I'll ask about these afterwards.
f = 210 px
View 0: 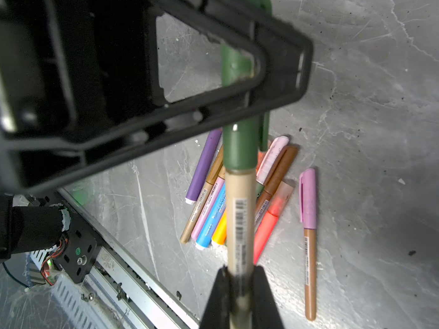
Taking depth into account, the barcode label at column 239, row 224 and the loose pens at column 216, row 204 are 18 cm apart.
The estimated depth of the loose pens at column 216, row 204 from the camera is 26 cm.
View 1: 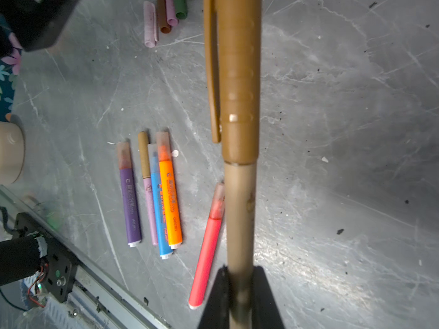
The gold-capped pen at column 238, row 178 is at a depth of 7 cm.
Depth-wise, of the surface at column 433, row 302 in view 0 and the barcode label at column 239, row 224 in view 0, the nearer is the barcode label at column 239, row 224 in view 0.
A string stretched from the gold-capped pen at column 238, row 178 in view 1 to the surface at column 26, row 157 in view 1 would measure 56 cm.
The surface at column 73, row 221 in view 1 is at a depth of 38 cm.
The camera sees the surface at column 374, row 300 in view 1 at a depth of 17 cm.
